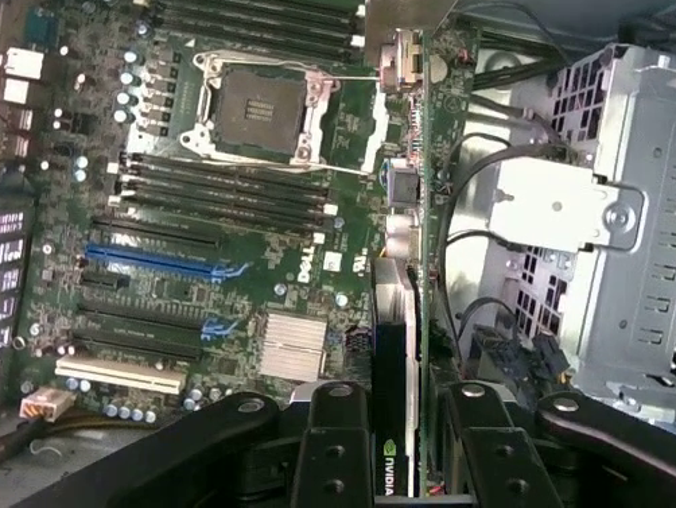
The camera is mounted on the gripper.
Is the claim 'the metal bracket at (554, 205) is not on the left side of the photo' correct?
yes
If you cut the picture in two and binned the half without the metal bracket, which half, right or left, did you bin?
left
